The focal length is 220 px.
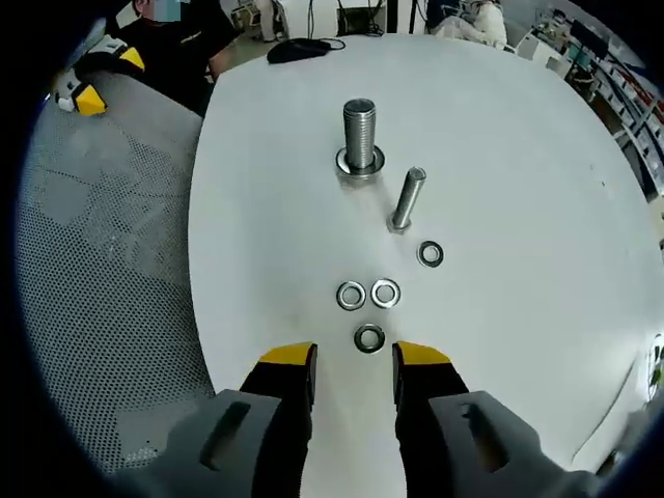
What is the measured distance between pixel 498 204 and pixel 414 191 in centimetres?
11.1

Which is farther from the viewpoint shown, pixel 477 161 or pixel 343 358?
pixel 477 161

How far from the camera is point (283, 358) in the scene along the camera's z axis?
86mm

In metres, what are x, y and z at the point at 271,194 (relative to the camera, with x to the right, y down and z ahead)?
(-0.062, -0.046, 0.173)

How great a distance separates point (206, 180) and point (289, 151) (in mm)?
94

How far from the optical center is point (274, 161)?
7.30 inches

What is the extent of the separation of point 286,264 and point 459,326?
0.130m

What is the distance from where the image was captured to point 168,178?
7.77 inches

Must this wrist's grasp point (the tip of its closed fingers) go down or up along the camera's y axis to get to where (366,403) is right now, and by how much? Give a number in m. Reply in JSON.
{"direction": "down", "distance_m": 0.048}

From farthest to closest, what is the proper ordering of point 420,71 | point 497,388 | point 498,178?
point 420,71 → point 498,178 → point 497,388

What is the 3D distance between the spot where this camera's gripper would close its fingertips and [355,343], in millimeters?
8

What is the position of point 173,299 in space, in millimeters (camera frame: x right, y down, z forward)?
(-165, 49, 160)

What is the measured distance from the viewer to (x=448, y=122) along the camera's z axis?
190mm

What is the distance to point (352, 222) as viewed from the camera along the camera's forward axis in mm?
160

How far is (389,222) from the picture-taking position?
0.509ft

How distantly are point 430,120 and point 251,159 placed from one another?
188 millimetres

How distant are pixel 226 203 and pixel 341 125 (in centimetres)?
13.4

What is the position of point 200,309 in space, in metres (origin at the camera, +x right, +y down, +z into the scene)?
(-0.117, 0.050, 0.146)

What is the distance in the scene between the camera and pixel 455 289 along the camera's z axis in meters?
0.139

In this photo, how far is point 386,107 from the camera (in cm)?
20.1

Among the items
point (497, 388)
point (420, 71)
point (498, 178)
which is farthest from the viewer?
point (420, 71)

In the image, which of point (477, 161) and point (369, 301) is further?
point (477, 161)

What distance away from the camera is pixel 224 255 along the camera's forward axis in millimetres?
159

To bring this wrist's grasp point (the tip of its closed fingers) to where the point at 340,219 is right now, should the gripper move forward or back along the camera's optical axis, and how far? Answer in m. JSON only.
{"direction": "forward", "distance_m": 0.033}

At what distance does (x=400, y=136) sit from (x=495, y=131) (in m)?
0.129

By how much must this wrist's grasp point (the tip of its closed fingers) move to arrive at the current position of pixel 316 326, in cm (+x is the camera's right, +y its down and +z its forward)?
(-3.0, -0.4, 1.1)

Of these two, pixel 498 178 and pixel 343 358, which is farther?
pixel 498 178
